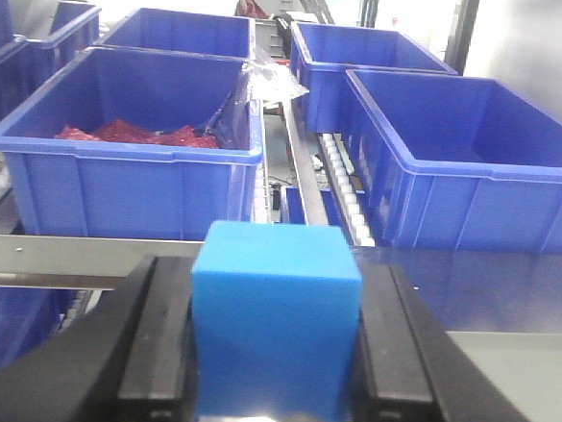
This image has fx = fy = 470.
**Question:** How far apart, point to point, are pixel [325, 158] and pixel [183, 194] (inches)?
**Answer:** Pixel [325, 158] and pixel [183, 194] are 19 inches apart.

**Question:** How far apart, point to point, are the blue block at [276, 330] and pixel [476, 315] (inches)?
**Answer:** The blue block at [276, 330] and pixel [476, 315] are 22 inches apart.

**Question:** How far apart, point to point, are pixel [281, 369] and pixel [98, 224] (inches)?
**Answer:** Pixel [281, 369] and pixel [98, 224] are 25 inches apart.

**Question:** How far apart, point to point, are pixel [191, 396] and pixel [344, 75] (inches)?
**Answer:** Pixel [191, 396] and pixel [344, 75] are 40 inches apart.

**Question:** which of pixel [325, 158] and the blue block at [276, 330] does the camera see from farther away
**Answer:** Of the two, pixel [325, 158] and the blue block at [276, 330], the farther is pixel [325, 158].

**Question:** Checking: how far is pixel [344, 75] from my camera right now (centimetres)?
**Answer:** Pixel [344, 75] sits 105 centimetres from the camera.

